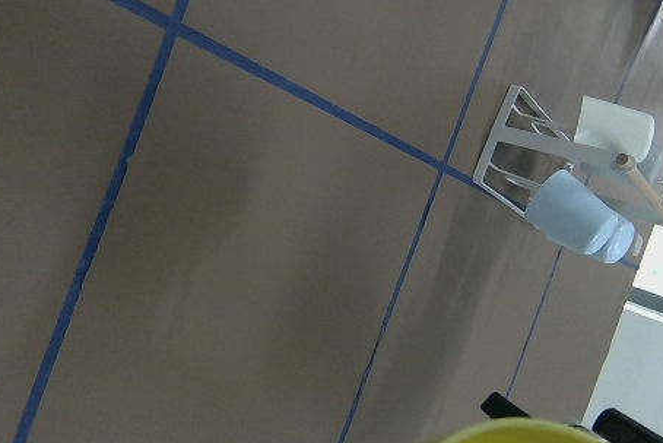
Q: Judging by the image, how wide do you think the light blue cup seen at (x=565, y=209) is? Tell me briefly.
A: 6.9cm, roughly.
Q: distance from camera to the light blue cup seen at (x=565, y=209)? Tell me briefly.
A: Close to 77.0cm.
Q: Estimate the actual length of the light blue cup seen at (x=565, y=209). Tell me briefly.
A: Roughly 9.7cm.
